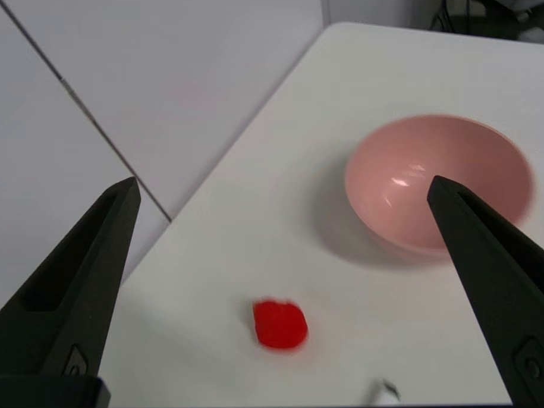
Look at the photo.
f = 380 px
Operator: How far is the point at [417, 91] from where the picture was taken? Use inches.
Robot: about 19.3 in
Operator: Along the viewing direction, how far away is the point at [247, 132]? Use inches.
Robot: about 20.6 in
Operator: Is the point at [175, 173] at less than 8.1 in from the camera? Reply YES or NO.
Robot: NO
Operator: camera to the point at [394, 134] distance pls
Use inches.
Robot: about 15.2 in
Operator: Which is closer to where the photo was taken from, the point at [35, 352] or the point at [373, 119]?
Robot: the point at [35, 352]
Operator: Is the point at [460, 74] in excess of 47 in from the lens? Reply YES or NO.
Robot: NO
